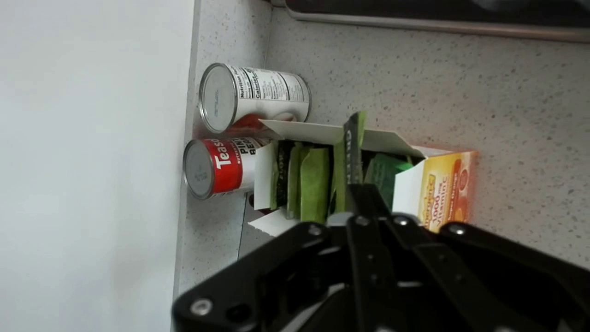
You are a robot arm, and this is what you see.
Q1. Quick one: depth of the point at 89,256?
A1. 0.41 meters

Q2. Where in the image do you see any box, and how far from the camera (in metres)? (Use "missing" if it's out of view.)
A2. 449,181, 0.24 meters

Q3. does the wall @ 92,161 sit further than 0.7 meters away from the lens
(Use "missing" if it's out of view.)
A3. nope

